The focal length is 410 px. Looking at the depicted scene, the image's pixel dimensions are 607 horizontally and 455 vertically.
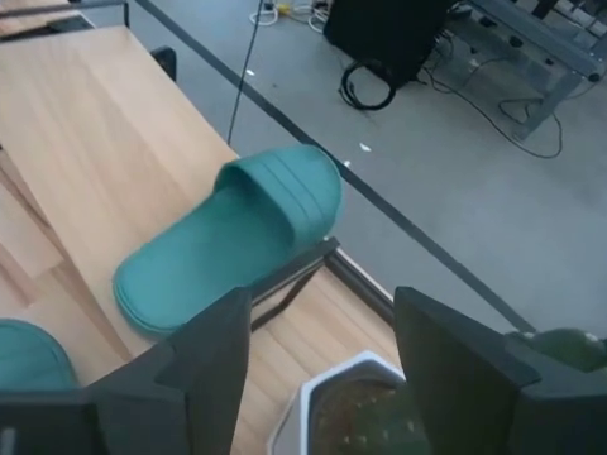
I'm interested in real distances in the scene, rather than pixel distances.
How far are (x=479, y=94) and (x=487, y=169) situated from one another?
2.344 ft

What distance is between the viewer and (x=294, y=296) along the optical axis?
49.4cm

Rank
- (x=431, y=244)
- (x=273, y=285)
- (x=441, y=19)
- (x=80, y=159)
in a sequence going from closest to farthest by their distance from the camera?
(x=273, y=285)
(x=80, y=159)
(x=431, y=244)
(x=441, y=19)

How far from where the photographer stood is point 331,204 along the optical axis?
0.404 m

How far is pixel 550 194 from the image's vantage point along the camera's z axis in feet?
7.850

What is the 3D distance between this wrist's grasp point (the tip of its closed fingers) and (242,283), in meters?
0.239

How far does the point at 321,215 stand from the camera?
1.265ft

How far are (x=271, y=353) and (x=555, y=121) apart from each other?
308.6 cm

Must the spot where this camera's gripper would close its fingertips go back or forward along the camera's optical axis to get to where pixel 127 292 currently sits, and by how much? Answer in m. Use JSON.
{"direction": "forward", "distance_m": 0.196}

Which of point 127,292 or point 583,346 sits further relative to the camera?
point 127,292

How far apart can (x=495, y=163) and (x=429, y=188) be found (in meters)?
0.575

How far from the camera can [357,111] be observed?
2268 millimetres

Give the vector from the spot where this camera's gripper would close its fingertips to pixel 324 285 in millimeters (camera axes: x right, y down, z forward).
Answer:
(22, 61, 461)

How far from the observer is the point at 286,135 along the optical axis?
6.587 feet

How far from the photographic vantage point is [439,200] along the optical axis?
2.080 metres

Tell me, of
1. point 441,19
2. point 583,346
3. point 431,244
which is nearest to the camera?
point 583,346

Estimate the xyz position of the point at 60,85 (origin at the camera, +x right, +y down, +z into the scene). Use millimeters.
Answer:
(-266, -155, 434)

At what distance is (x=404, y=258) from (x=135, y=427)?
182.8 cm

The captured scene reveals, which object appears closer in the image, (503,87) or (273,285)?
(273,285)

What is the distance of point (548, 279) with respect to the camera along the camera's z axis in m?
2.013

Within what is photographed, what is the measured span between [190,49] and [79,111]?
196.0 cm

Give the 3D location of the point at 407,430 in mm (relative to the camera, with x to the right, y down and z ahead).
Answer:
(68, 132, 266)

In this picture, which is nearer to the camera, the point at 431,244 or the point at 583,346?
the point at 583,346

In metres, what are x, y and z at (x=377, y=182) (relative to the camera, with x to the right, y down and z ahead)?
(0.360, -0.219, 2.016)

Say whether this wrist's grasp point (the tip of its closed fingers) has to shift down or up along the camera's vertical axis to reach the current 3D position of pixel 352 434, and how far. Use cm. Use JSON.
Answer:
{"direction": "down", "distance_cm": 14.4}

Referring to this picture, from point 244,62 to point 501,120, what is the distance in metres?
1.669

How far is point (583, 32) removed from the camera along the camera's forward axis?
2231 millimetres
